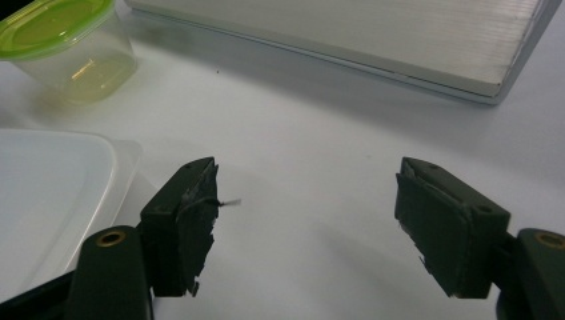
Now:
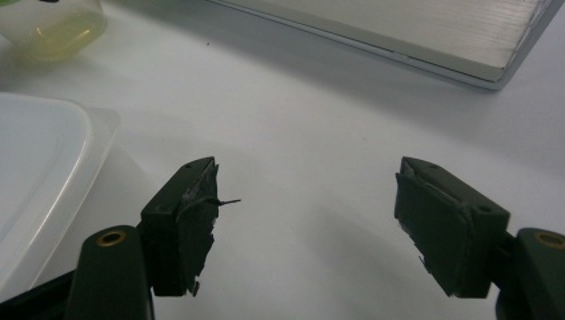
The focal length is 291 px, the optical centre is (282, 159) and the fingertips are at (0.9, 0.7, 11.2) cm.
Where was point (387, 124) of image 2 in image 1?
[389, 140]
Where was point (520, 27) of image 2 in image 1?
[513, 44]
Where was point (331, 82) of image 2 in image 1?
[335, 103]
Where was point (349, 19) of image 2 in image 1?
[351, 43]
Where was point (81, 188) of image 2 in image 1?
[110, 216]
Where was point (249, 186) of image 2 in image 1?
[254, 197]
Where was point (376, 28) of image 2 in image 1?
[376, 51]
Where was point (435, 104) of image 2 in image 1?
[436, 120]
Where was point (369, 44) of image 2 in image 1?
[370, 66]
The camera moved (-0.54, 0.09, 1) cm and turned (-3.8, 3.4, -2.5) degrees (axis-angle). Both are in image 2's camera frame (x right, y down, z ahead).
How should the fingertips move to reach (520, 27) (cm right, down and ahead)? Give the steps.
In image 1: (513, 44)
Lens distortion: small
Corrected for the turn = (513, 44) rotated by (3.8, -3.4, 2.5) degrees = (497, 37)
Parallax in x = 497 - 520 = -23 px
Pixels from centre = 497 - 282 = 215 px
Depth = (focal length * move right - pixels from centre * move ahead) / parallax = (291 * (-0.54) - 215 * 1) / (-23) = (-157.14 - 215) / (-23) = -372.14 / (-23) = 16.2 cm
Right of the camera: about 13.4 cm
Down from the camera: about -7.4 cm
Offset = (right, down, depth) - fingertips = (13.4, -7.4, 16.2) - (0.9, 0.7, 11.2) = (12.5, -8.1, 5.0) cm
Would closing now pinch that exact spot? no
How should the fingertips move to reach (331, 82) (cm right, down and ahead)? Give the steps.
In image 1: (335, 103)
Lens distortion: small
Corrected for the turn = (335, 103) rotated by (3.8, -3.4, 2.5) degrees = (321, 85)
Parallax in x = 321 - 331 = -10 px
Pixels from centre = 321 - 282 = 39 px
Depth = (focal length * move right - pixels from centre * move ahead) / parallax = (291 * (-0.54) - 39 * 1) / (-10) = (-157.14 - 39) / (-10) = -196.14 / (-10) = 19.6 cm
Right of the camera = (x - centre x) * depth / focal length = (331 - 282) * 19.6 / 291 = 3.3 cm
Down from the camera = (y - centre y) * depth / focal length = (82 - 159) * 19.6 / 291 = -5.2 cm
Offset = (right, down, depth) - fingertips = (3.3, -5.2, 19.6) - (0.9, 0.7, 11.2) = (2.4, -5.9, 8.4) cm
Would closing now pinch that exact spot? no
